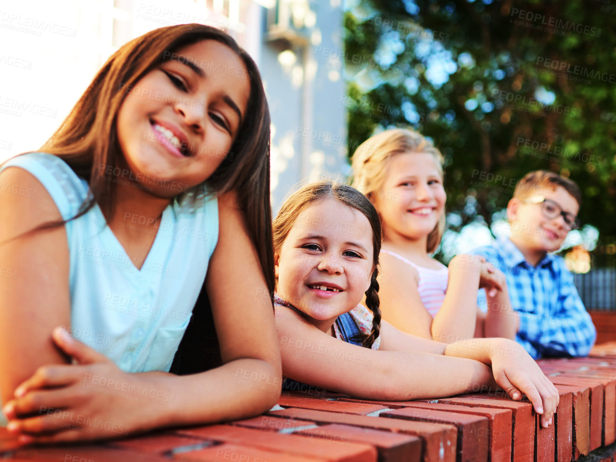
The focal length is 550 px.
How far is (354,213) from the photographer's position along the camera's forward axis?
1980 millimetres

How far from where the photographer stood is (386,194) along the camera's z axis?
3.00 m

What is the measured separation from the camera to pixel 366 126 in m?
15.7

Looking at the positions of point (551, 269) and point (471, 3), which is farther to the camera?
point (471, 3)

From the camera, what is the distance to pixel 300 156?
7.11 meters

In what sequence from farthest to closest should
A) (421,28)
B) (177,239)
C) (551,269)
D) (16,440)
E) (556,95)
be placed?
1. (421,28)
2. (556,95)
3. (551,269)
4. (177,239)
5. (16,440)

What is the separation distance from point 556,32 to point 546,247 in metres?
10.1

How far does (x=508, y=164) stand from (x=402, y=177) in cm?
1066

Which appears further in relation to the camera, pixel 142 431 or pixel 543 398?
pixel 543 398

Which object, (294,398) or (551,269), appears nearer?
(294,398)

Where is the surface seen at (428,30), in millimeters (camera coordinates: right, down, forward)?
(3026, -5049, 13851)

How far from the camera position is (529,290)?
11.6 ft

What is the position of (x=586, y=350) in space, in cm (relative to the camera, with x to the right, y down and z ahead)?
(174, 75, 342)

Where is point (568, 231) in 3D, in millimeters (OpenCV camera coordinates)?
(1716, 1, 3609)

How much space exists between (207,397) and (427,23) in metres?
14.2

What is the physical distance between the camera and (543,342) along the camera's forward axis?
3.24m

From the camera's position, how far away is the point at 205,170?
1.41 metres

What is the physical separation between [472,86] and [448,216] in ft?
12.5

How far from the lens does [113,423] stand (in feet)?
3.42

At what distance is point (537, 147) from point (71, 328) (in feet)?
40.6

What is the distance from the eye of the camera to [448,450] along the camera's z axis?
1203 mm

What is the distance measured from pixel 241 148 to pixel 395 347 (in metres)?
1.00

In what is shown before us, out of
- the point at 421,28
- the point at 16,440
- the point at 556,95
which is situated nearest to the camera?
the point at 16,440
